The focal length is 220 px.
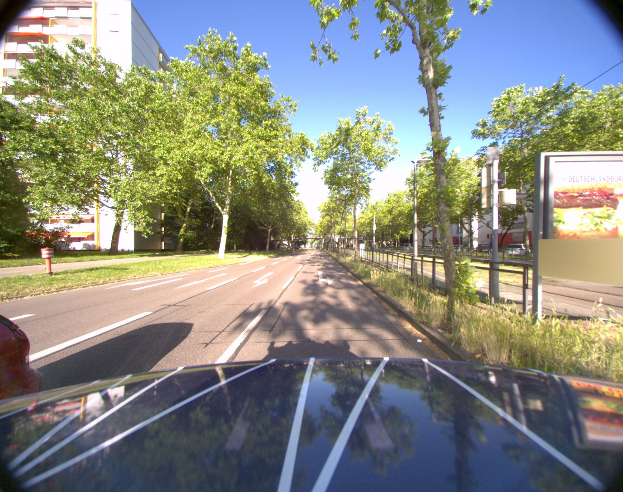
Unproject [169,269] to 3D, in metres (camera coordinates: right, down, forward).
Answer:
(-9.72, 1.43, 14.85)

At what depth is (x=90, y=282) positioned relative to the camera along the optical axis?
32.5 ft

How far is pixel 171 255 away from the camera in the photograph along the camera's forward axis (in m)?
24.8

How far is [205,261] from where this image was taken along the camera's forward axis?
20.0m

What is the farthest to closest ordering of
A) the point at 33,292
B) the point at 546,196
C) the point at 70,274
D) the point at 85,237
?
the point at 85,237, the point at 70,274, the point at 33,292, the point at 546,196

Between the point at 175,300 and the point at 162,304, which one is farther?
the point at 175,300

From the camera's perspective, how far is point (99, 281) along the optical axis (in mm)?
10275

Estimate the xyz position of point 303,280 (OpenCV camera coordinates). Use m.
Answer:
(-0.46, 1.59, 10.82)

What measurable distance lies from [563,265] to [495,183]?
10.0 ft

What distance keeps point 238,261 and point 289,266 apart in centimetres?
665

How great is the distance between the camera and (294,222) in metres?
51.5

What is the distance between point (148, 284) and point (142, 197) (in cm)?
918

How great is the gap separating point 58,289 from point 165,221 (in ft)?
106

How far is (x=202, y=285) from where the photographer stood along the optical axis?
10.3 m

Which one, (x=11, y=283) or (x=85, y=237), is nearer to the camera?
(x=11, y=283)

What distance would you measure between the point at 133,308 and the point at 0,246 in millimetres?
14449

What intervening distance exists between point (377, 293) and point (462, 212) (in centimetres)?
353

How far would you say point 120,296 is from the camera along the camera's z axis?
322 inches

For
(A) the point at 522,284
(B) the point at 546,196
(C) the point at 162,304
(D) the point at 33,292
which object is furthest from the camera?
(D) the point at 33,292

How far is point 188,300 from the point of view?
7.31 metres

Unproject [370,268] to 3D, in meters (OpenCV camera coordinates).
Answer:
(3.33, 1.16, 12.66)

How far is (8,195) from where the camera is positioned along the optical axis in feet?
45.4

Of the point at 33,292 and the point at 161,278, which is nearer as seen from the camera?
the point at 33,292
